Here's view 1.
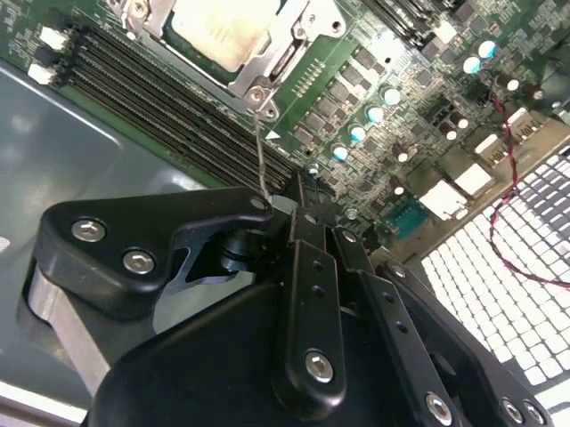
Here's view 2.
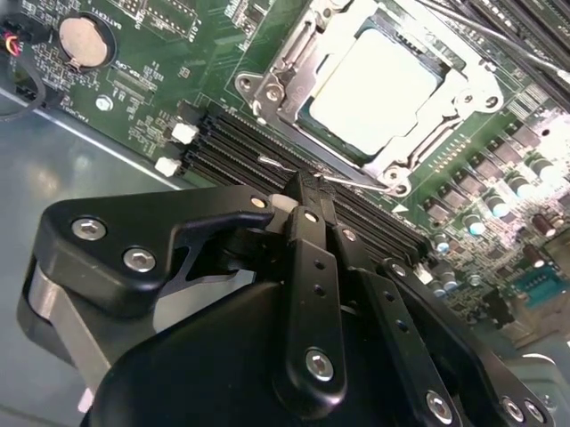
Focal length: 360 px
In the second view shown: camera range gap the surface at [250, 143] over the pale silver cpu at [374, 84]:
2.6 centimeters
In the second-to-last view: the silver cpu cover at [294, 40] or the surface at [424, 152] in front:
the silver cpu cover at [294, 40]
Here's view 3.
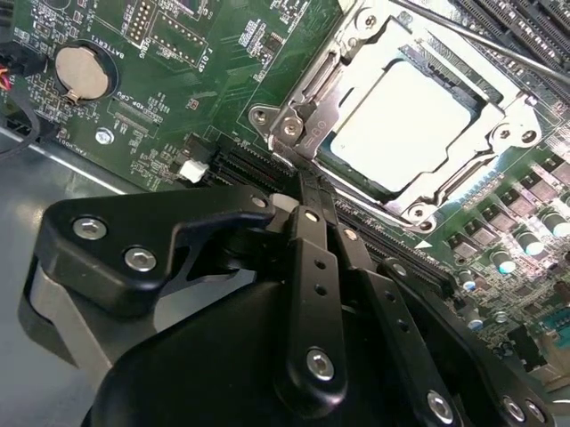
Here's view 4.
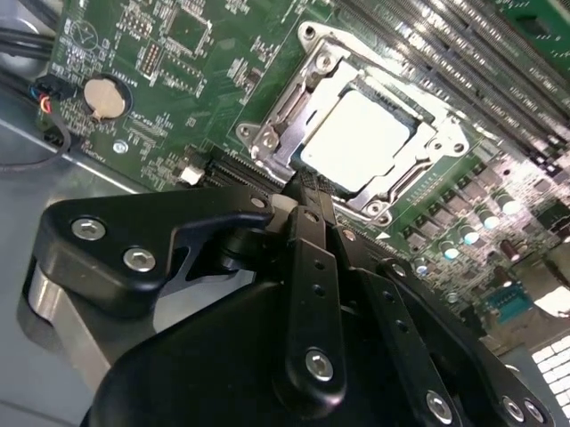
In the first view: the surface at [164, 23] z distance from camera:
17.0 centimeters
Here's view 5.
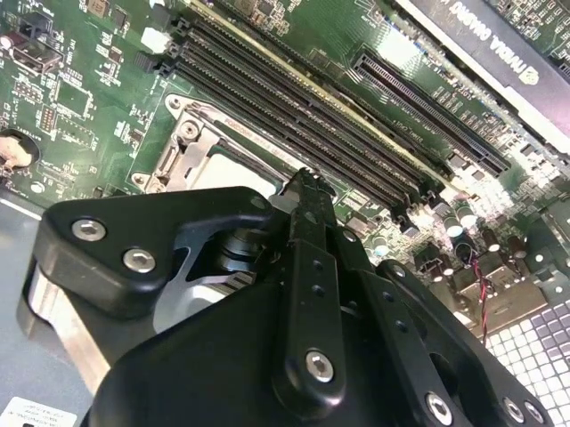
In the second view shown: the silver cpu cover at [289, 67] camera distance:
14.7 centimeters
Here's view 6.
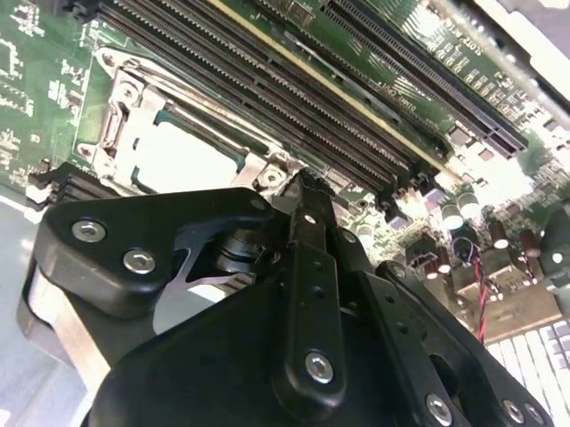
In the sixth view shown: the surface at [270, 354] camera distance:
6.8 centimeters
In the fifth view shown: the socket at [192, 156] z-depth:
18.1 centimeters
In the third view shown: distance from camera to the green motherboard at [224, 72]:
13.6 centimeters
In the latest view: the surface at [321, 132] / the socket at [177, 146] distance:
6.3 centimeters
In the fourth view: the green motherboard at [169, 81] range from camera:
17.0 centimeters
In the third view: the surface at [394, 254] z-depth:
17.9 centimeters
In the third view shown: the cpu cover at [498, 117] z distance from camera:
13.2 centimeters
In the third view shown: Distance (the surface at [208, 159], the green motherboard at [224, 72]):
3.4 centimeters
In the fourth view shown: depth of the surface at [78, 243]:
6.7 centimeters
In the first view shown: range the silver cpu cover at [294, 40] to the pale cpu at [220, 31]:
3.6 centimeters
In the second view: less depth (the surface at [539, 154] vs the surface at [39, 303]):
the surface at [39, 303]
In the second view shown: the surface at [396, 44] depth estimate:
13.7 centimeters
